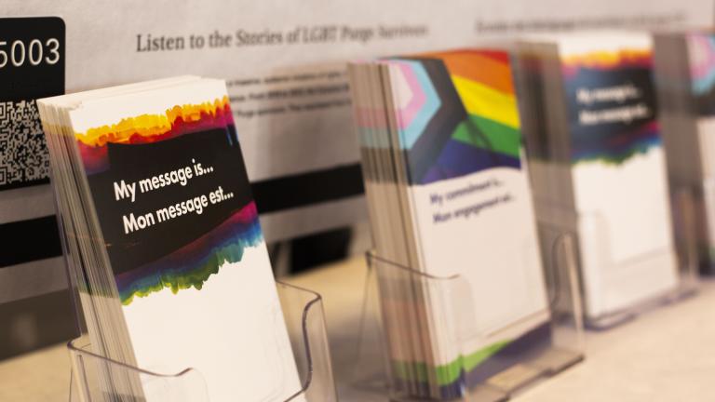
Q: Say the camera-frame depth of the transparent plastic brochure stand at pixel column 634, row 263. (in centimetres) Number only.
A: 99.2
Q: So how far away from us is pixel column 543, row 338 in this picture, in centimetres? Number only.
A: 91.8
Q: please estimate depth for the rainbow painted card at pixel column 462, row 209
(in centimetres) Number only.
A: 86.8
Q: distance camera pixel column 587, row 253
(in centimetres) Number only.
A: 96.8
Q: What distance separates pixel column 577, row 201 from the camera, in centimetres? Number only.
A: 96.2
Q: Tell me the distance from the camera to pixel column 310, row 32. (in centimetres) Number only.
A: 91.9
